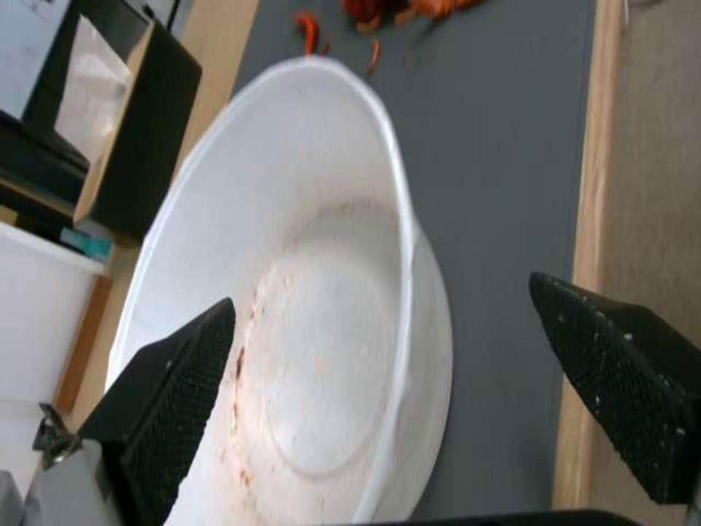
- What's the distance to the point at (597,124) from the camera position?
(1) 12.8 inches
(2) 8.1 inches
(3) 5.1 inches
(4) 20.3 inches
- 2
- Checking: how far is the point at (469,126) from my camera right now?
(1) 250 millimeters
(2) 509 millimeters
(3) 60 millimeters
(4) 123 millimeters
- 1
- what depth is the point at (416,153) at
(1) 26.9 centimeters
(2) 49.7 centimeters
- 1
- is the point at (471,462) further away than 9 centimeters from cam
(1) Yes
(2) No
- 1
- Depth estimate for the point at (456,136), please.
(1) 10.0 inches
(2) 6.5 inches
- 1
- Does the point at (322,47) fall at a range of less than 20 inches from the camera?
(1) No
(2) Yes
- 2
